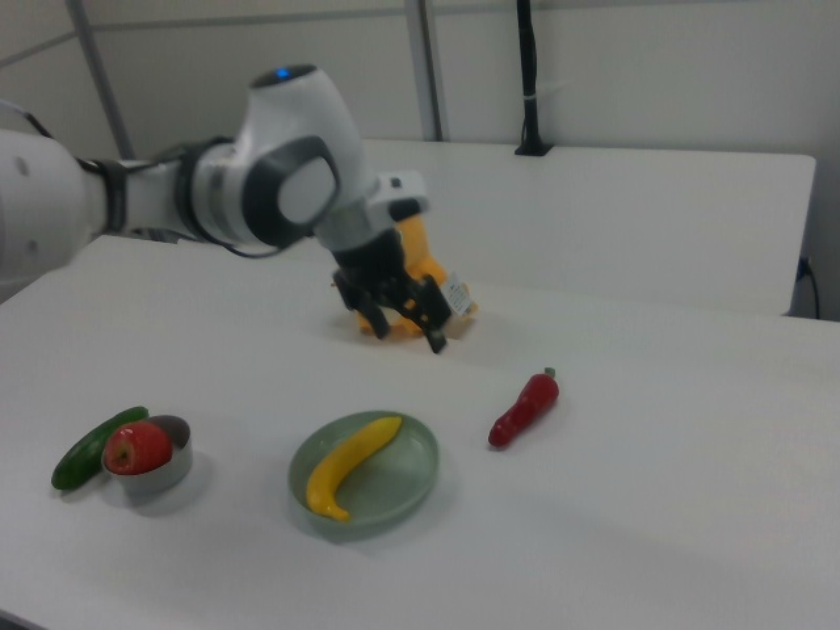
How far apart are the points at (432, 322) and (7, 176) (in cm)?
46.1
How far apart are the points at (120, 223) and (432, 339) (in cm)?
35.8
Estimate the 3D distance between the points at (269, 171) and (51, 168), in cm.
19.7
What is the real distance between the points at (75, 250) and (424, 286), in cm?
37.5
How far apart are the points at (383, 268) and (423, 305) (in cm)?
5.8
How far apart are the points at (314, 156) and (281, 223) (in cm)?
6.9
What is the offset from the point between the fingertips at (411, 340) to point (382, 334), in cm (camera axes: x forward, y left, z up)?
2.4, 3.6, 0.7
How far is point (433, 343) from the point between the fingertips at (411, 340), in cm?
5.2
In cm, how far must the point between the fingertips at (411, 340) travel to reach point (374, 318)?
5.3
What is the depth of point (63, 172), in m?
0.56
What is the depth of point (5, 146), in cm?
53.7
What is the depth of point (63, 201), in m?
0.56
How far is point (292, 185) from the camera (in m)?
0.71
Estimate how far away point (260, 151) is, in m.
0.71
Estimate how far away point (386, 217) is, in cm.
81.8
